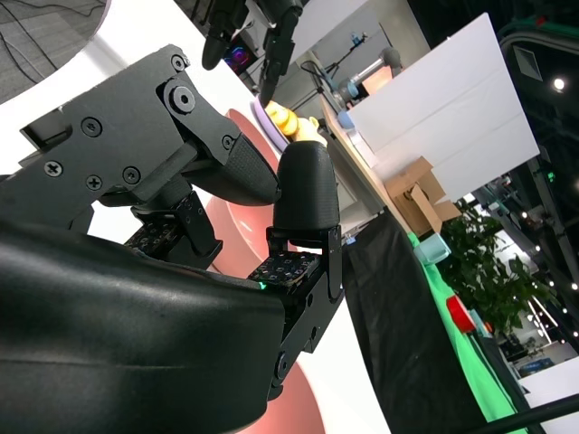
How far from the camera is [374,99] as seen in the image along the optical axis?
195.0 cm

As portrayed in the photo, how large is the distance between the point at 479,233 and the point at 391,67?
6.616 ft

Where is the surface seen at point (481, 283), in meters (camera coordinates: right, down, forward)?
(1.823, 0.616, 3.408)

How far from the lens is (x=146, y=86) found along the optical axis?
7.9 centimetres

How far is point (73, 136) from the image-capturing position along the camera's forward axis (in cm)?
6.8

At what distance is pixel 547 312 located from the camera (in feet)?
13.611

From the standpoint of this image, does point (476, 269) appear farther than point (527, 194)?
No

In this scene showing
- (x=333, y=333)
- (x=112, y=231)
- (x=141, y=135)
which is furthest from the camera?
(x=333, y=333)

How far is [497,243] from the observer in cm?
357.8

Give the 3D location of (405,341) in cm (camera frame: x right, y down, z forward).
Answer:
(28.7, 30.8, 89.9)

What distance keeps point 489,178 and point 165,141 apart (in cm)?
246.4

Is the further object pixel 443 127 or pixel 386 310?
pixel 443 127

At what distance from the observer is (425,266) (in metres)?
1.077

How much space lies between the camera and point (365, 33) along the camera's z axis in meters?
3.620

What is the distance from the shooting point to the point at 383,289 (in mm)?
1024

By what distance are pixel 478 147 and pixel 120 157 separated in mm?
2338

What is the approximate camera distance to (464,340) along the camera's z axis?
86.5 centimetres

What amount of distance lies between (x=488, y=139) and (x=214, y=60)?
2.080 meters

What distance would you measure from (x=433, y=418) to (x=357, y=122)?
5.228ft

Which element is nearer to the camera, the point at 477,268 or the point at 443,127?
the point at 443,127

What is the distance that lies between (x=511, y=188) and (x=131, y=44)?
15.142 ft

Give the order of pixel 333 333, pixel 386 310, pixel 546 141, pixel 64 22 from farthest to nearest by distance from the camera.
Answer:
pixel 546 141, pixel 64 22, pixel 386 310, pixel 333 333

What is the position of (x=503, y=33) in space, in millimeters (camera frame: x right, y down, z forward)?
(2064, -1823, 3443)
